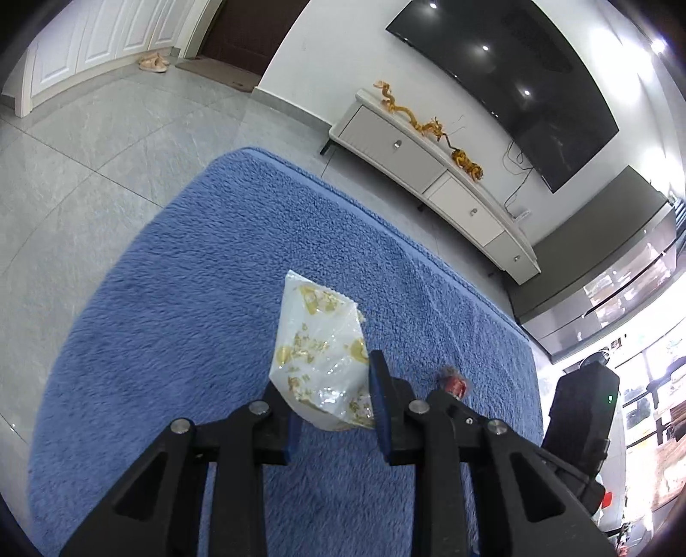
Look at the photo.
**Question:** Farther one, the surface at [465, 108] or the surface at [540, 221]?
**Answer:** surface at [540, 221]

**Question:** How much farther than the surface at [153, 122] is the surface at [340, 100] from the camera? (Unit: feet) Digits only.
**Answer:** 1.7

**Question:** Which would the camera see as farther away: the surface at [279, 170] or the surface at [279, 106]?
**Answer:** surface at [279, 106]

